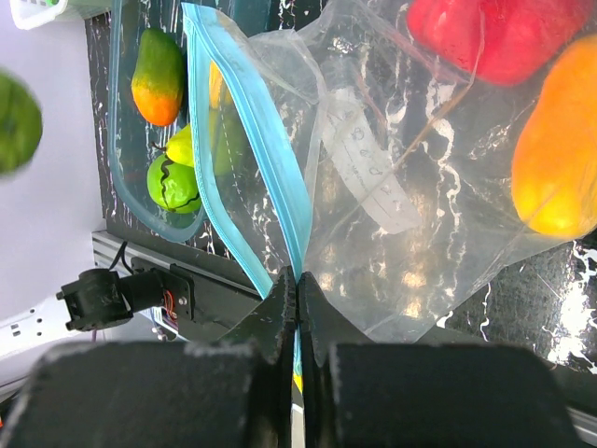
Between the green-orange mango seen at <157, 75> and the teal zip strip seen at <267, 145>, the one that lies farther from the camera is the green-orange mango.
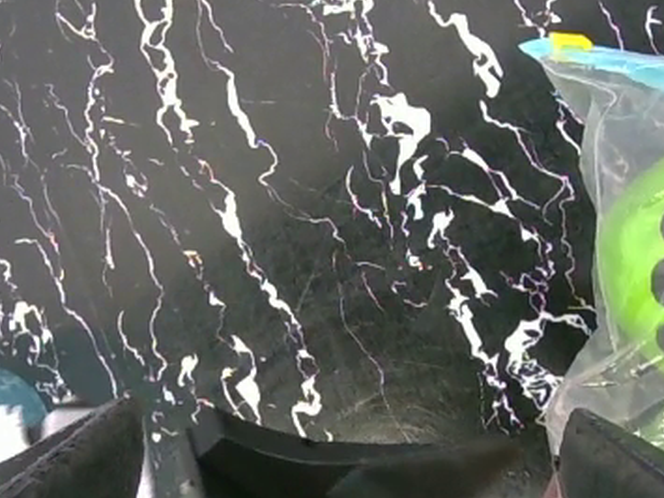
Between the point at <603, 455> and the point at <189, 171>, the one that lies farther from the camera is the point at <189, 171>.
